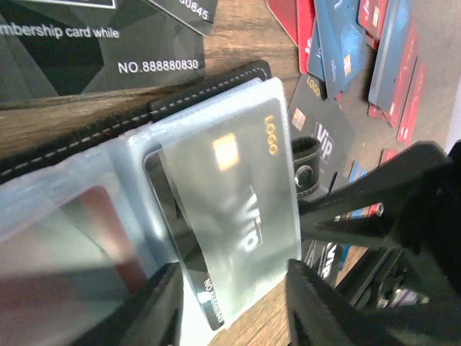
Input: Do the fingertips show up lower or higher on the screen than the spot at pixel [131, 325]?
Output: In the photo, the fingertips appear higher than the spot at pixel [131, 325].
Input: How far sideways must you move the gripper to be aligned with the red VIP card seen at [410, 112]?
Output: Estimate: 18.8 centimetres right.
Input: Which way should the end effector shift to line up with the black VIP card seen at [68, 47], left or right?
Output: I'd say left.
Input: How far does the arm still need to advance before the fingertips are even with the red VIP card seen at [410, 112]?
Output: Roughly 22.7 centimetres ahead of the tips.
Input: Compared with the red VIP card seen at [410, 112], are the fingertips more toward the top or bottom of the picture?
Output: The fingertips are closer to the bottom edge than the red VIP card seen at [410, 112].
